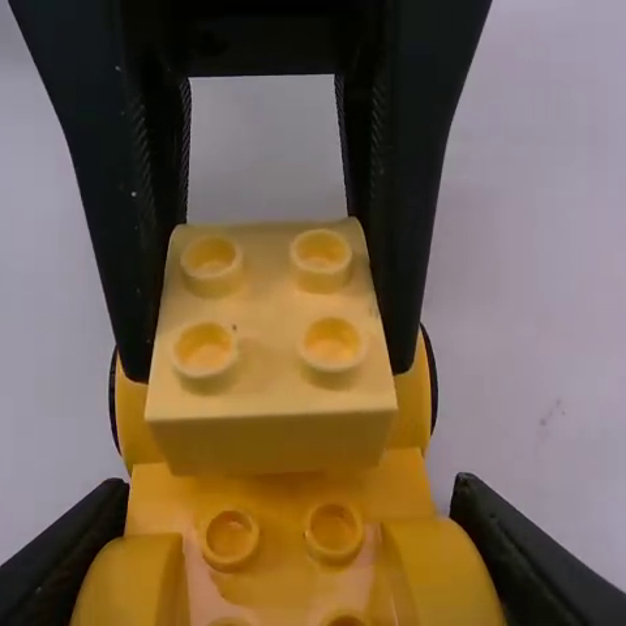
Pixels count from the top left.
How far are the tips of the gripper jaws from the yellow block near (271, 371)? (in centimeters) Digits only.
4

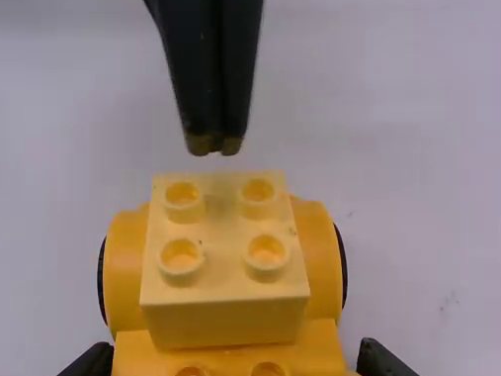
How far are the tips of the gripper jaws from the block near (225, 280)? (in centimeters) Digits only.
3

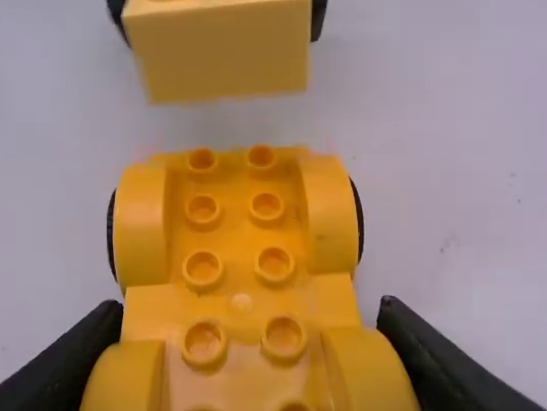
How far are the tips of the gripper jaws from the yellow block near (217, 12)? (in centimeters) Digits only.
7

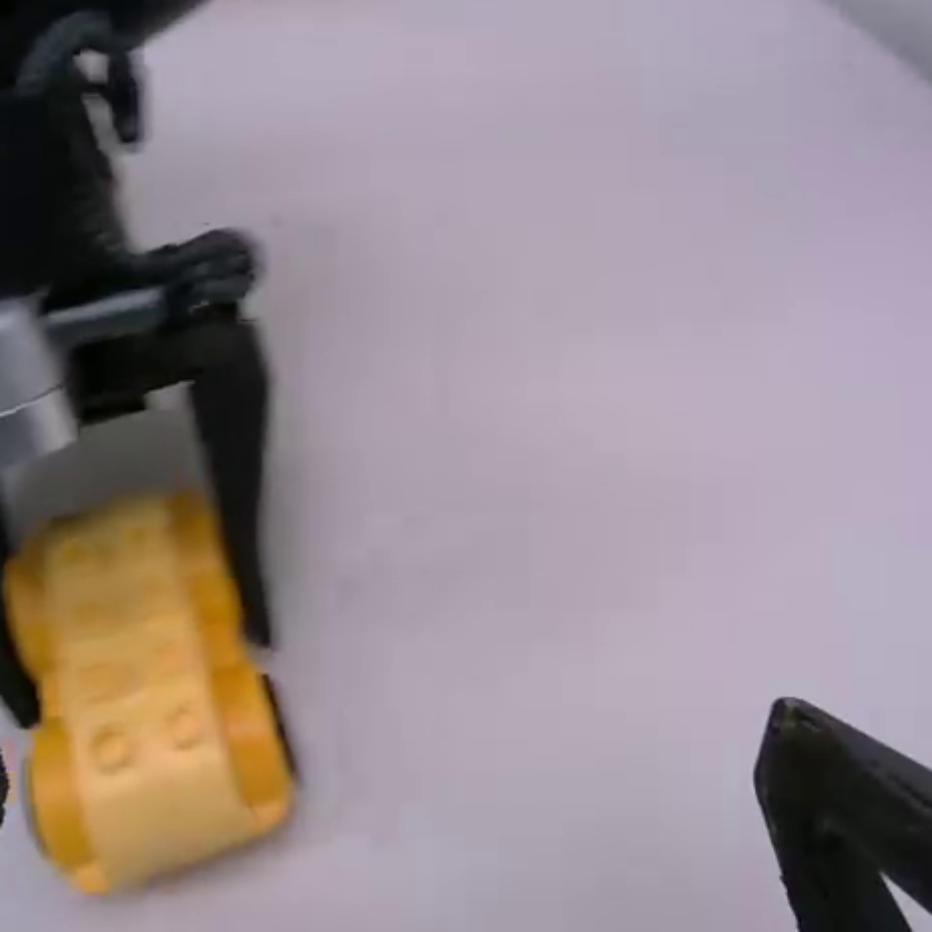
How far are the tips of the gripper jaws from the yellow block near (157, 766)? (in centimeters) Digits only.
10

